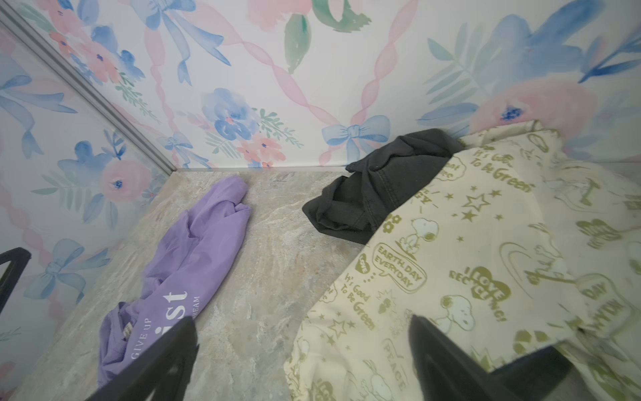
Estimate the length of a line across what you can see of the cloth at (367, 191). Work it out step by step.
Real size ≈ 26.4 cm
Edges: (324, 233), (434, 129)
Size in pixels = √((434 - 324)² + (233 - 129)²) = 151 px
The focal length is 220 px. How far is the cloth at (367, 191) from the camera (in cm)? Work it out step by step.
Distance = focal length × real size / size in pixels = 220 × 26.4 / 151 = 38.5 cm
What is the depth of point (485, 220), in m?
0.245
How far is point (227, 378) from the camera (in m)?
0.361
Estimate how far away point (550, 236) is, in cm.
21.3
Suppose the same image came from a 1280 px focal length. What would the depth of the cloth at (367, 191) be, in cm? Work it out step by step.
Distance = focal length × real size / size in pixels = 1280 × 26.4 / 151 = 223.8 cm
